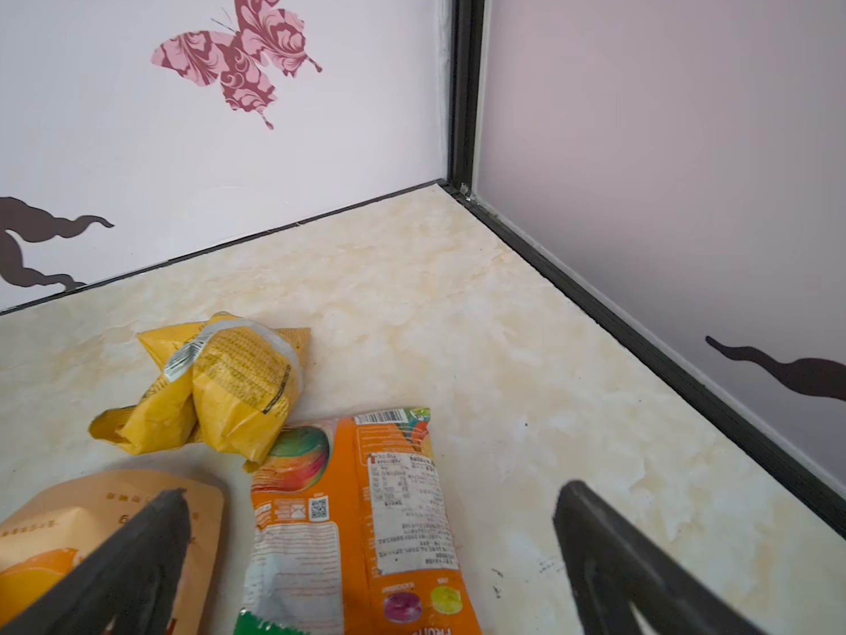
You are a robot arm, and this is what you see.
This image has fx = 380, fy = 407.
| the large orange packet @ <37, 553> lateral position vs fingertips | 16.0 cm to the left. |
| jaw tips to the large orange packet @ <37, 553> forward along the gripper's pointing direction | 5.1 cm. |
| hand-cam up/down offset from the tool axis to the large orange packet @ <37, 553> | 10.4 cm down. |
